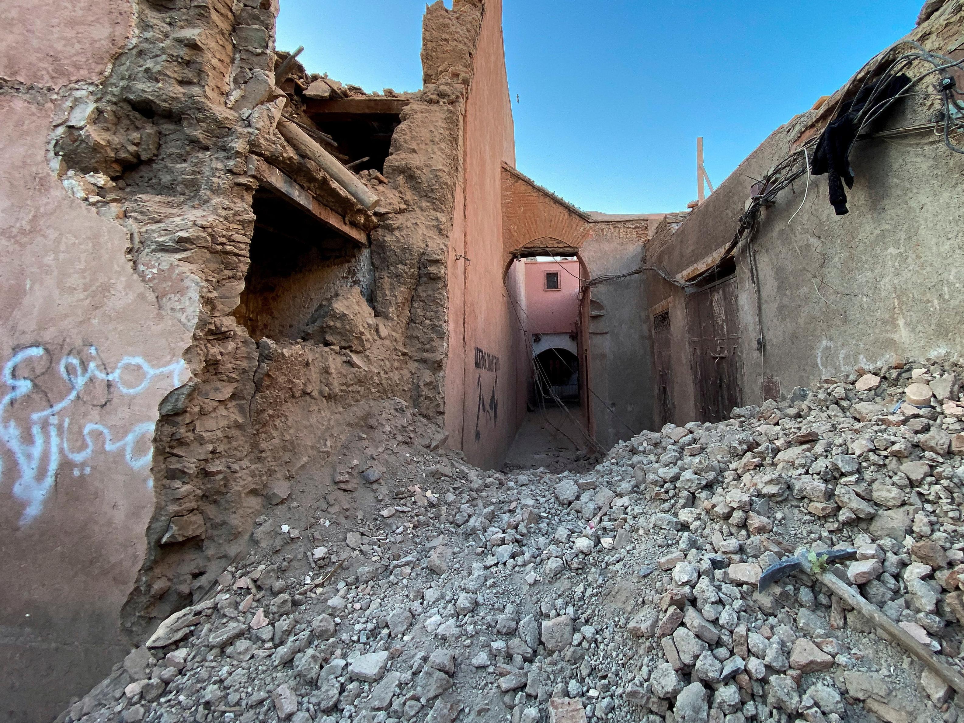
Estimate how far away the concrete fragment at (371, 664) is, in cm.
194.3
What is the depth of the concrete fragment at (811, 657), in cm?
161.3
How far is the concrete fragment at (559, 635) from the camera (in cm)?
197.5
